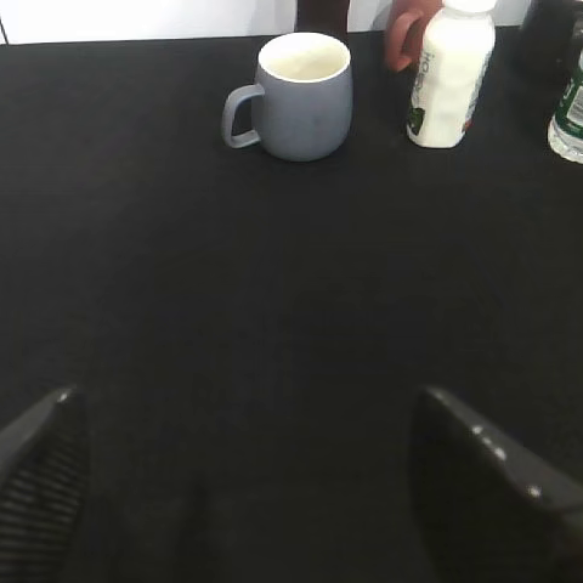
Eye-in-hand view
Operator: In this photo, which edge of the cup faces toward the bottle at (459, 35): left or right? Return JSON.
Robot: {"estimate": "right"}
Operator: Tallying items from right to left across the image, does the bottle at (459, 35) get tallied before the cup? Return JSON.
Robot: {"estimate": "yes"}
